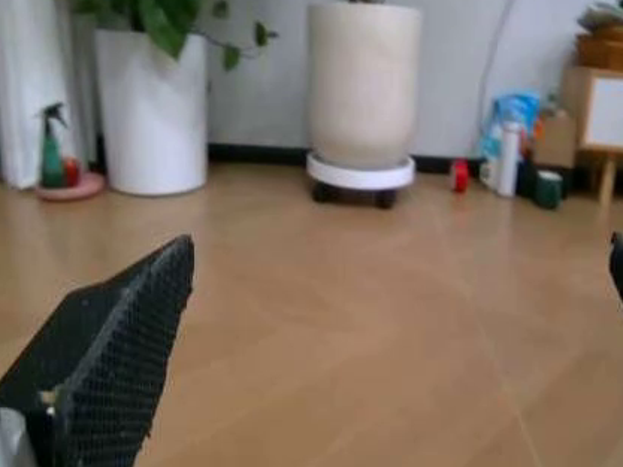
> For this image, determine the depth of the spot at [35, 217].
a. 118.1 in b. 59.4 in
b
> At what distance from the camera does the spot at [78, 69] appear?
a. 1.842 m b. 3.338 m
a
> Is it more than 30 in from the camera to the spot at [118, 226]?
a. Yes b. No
a
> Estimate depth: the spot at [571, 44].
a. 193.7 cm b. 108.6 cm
a
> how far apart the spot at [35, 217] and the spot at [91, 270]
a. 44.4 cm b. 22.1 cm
a
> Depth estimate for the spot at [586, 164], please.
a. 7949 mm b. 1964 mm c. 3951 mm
b
